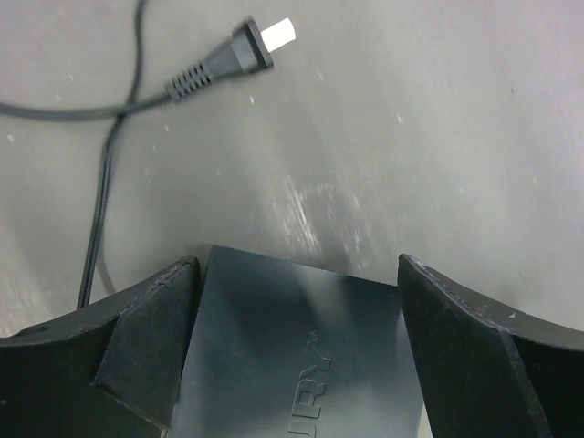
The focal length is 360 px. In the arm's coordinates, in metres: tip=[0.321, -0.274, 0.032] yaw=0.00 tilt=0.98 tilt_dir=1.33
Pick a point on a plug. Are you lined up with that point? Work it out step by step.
Plug: at (244, 55)
Spot straight below the gripper: (298, 265)
Error right in the picture ~ -0.025 m
Error up in the picture ~ 0.082 m
Picture right, in the arm's axes = (cos(yaw), sin(yaw)) = (cos(0.00), sin(0.00)) = (1.000, 0.000)
Picture up, in the arm's axes = (-sin(yaw), cos(yaw)) = (0.000, 1.000)
Move = error right * picture right + error up * picture up = -0.025 * (1.000, 0.000) + 0.082 * (0.000, 1.000) = (-0.025, 0.082) m
Target = tip + move = (0.321, -0.274) + (-0.025, 0.082) = (0.296, -0.192) m
Distance to move = sqrt((-0.025)**2 + 0.082**2) = 0.086 m
Lined up (within 0.02 m)? 0.086 >= 0.02, so no
